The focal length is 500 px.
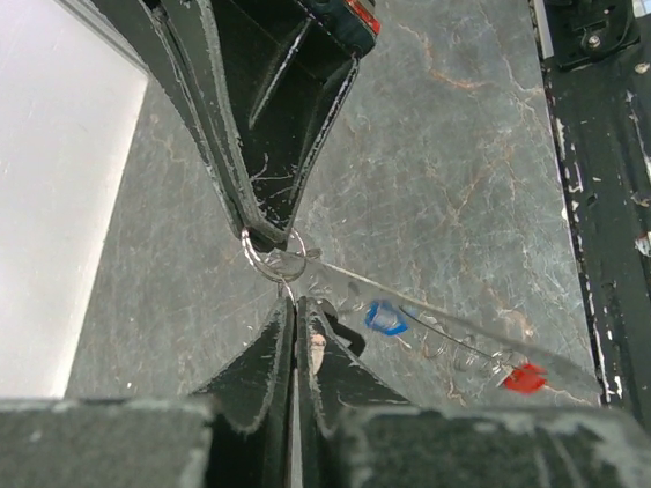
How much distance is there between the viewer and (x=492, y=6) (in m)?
0.58

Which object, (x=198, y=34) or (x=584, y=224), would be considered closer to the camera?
(x=198, y=34)

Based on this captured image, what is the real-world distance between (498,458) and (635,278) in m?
0.42

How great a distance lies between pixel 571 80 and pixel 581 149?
0.08 m

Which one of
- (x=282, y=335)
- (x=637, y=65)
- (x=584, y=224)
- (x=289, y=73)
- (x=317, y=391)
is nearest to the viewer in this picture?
(x=317, y=391)

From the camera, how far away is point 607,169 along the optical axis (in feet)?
1.43

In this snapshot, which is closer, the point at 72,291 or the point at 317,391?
the point at 317,391

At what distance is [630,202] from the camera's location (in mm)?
416

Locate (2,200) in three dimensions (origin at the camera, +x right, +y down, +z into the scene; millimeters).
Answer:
(-496, -67, 741)

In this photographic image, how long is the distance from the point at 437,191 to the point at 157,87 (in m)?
0.68

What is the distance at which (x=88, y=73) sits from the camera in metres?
0.92

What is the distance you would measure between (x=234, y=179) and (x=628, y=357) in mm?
351

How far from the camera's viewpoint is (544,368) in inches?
15.74

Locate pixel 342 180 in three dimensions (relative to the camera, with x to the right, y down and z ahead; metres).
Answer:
(0.020, -0.075, 0.597)

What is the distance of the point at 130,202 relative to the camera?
0.84 metres

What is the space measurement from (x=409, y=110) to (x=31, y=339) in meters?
0.64

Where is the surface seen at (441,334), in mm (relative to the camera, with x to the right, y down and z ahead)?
(104, 82, 456)

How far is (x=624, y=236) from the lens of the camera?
16.04 inches

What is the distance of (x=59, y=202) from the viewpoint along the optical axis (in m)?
0.82

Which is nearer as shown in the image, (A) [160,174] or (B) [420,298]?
(B) [420,298]

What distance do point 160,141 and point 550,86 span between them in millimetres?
634

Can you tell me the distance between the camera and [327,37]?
6.94 inches

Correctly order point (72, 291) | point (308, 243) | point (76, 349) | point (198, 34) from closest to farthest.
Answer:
point (198, 34)
point (308, 243)
point (76, 349)
point (72, 291)
